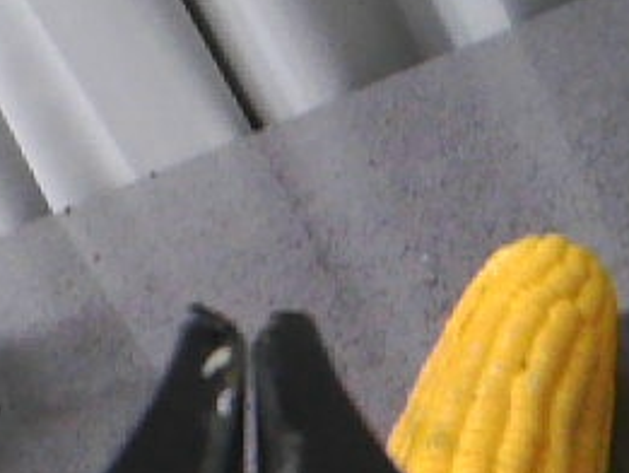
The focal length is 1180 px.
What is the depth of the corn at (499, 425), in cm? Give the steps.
Physical span ≈ 4.8 cm
Edge pixels: (406, 409), (608, 444)
Span in pixels = √((608 - 406)² + (444 - 409)²) = 205 px
Distance from the camera = focal length × physical span / span in pixels = 1180 × 4.8 / 205 = 27.6 cm
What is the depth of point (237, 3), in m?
0.724
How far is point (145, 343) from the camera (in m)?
0.515
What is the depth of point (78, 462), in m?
0.440
